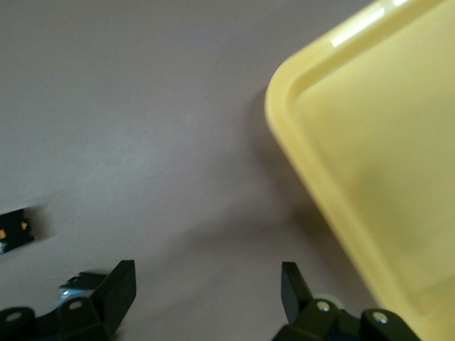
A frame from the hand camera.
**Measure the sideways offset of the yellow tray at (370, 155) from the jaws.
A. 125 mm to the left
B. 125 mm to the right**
B.

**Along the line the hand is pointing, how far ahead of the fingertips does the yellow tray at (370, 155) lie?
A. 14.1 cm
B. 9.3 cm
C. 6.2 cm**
C.

